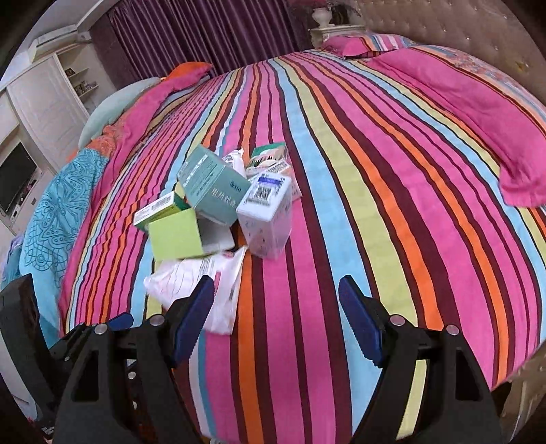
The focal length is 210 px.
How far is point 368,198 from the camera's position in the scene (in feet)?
0.737

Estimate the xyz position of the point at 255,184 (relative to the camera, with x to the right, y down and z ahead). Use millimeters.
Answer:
(-18, -32, 170)

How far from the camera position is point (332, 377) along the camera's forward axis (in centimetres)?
13.3

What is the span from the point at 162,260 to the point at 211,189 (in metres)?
0.106

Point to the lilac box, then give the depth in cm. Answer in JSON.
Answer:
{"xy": [266, 219], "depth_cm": 15.5}

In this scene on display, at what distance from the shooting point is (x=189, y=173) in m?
0.195

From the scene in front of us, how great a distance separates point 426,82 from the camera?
1.127ft

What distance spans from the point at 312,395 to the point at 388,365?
0.409 feet

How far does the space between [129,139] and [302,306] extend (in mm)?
790

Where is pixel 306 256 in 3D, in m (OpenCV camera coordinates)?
(0.030, 0.032, 0.208)

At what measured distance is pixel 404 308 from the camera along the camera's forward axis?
147 millimetres

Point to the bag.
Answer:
[191, 280]

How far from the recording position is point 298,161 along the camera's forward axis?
298 mm

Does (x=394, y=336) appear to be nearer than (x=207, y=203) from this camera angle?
Yes

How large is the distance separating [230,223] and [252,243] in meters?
0.028

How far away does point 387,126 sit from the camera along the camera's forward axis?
29.8 centimetres

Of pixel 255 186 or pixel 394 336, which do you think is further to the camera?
pixel 255 186

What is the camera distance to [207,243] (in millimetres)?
200

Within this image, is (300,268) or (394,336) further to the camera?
(300,268)
